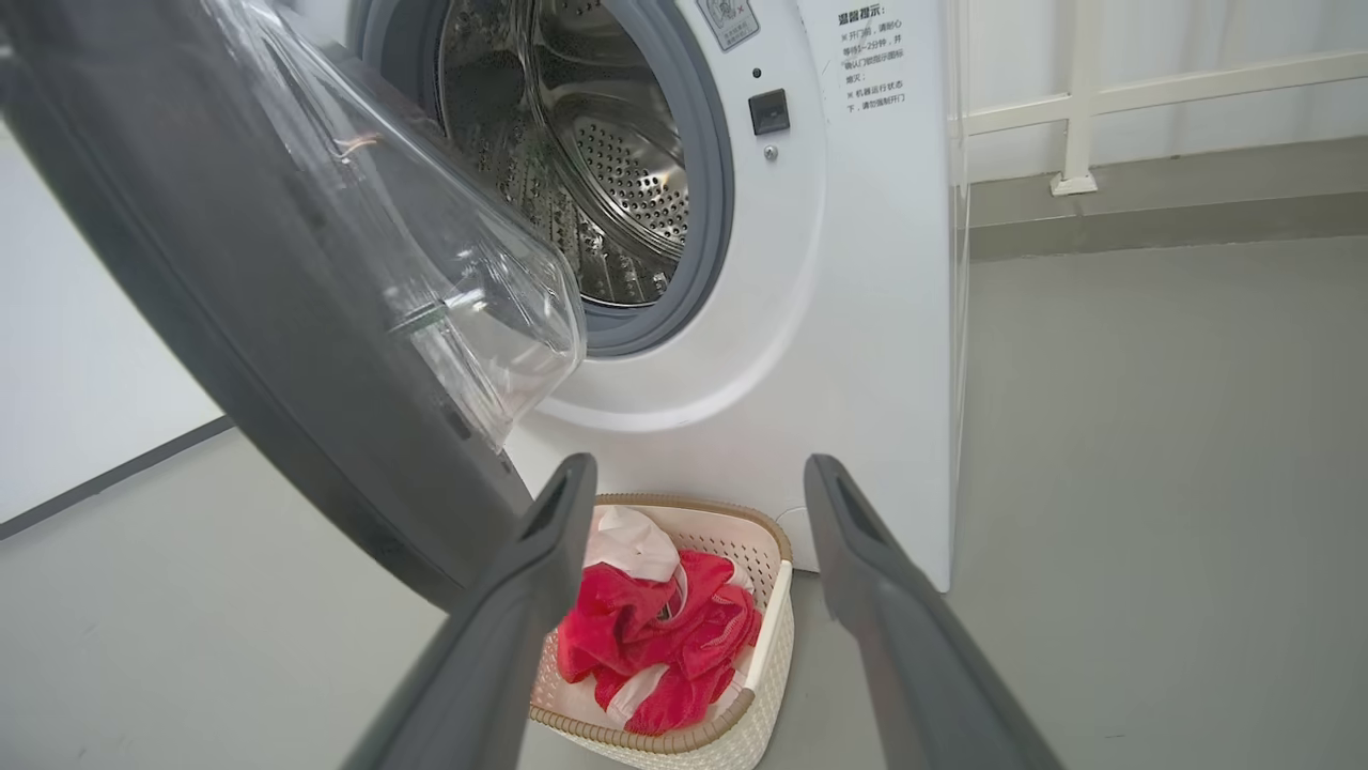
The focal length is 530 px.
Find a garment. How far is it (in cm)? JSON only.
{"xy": [653, 634], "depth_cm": 49.6}
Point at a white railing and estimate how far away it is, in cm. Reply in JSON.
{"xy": [1108, 97], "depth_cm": 89.9}
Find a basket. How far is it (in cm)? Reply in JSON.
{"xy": [729, 530], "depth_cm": 54.4}
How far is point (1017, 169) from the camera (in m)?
1.075
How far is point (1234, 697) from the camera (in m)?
0.400
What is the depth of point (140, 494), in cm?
147.5
